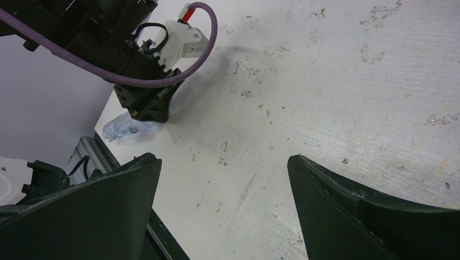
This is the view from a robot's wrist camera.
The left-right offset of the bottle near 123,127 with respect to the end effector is 20 cm left.
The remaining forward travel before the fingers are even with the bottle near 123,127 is 21 cm.
